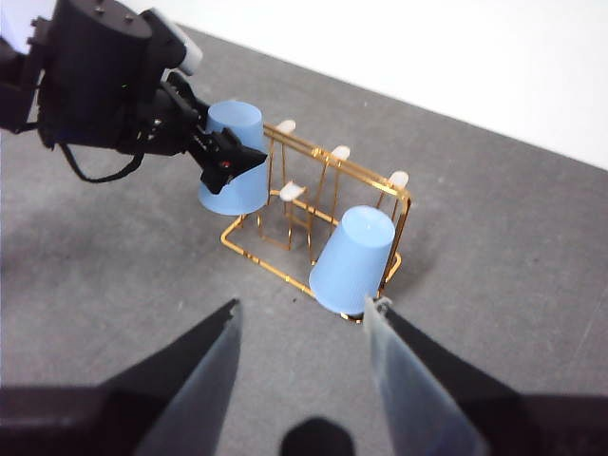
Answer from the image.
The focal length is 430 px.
the ribbed blue cup at pixel [347, 273] separation from fingertips: 313mm
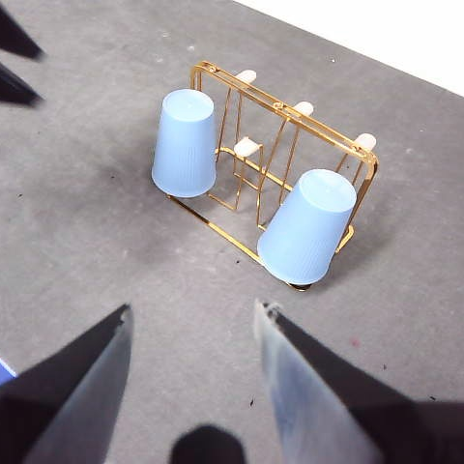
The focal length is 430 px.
the ribbed blue cup at pixel [185, 159] separation from fingertips: 362mm
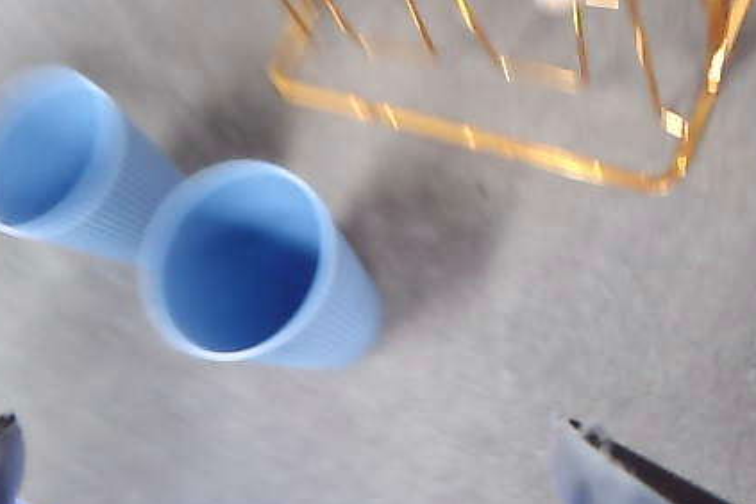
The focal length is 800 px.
the blue cup at pixel [247, 267] separation from fingertips: 255mm
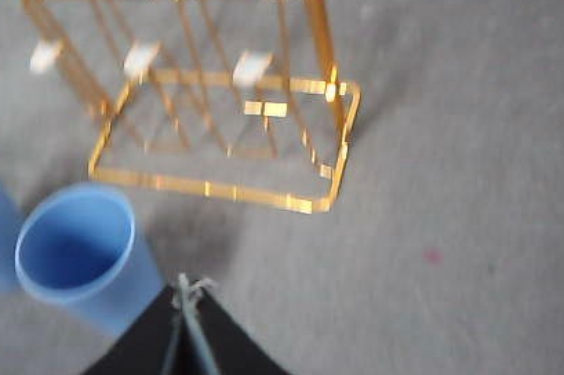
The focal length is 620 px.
the blue cup at pixel [86, 262] separation from fingertips: 348mm
